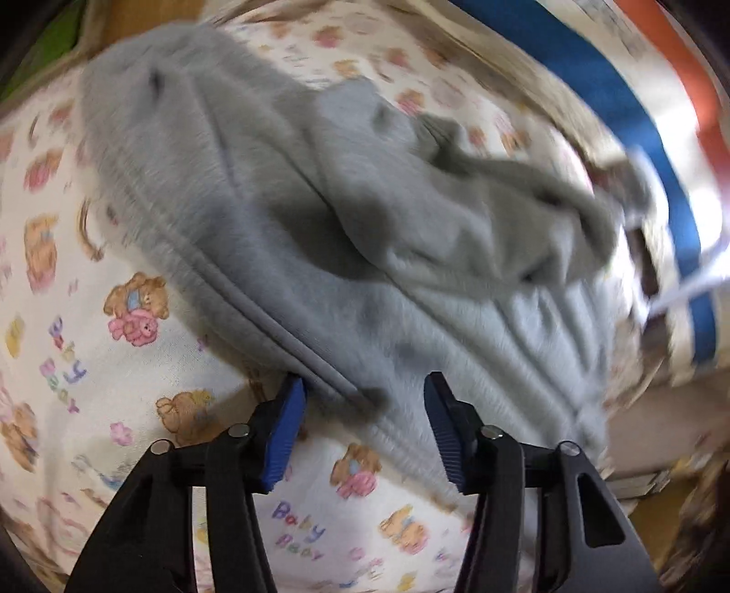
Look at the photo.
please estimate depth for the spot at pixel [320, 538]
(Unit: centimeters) 12.0 cm.
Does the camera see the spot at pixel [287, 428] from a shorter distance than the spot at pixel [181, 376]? Yep.
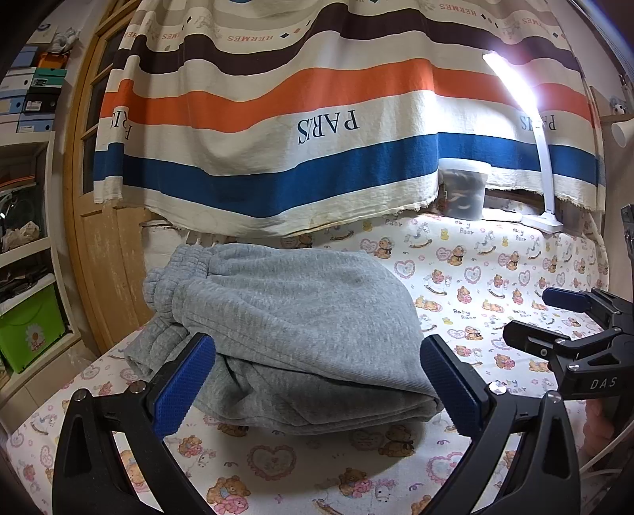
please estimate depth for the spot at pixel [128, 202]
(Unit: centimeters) 39.0 cm.
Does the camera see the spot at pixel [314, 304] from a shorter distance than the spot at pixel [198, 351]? Nope.
